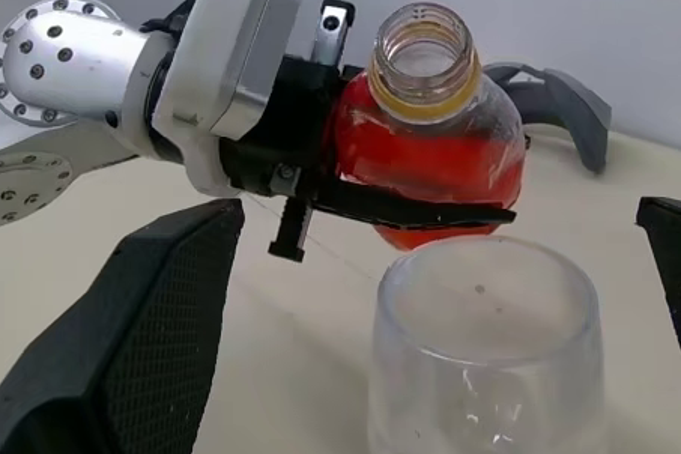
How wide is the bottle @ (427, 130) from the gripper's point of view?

About 6.2 cm

